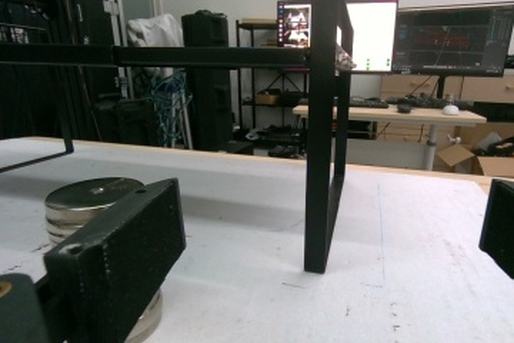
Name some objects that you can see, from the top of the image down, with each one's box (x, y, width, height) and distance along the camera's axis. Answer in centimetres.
1. black metal frame: [0, 0, 353, 273], 17.6 cm
2. computer monitor: [277, 0, 121, 73], 151.4 cm
3. black speaker: [181, 10, 52, 141], 244.2 cm
4. blue rope bundle: [147, 70, 44, 76], 224.9 cm
5. white computer mouse: [443, 104, 17, 12], 126.9 cm
6. wooden desk: [293, 106, 194, 64], 124.5 cm
7. silver metal cylinder: [44, 177, 119, 166], 12.8 cm

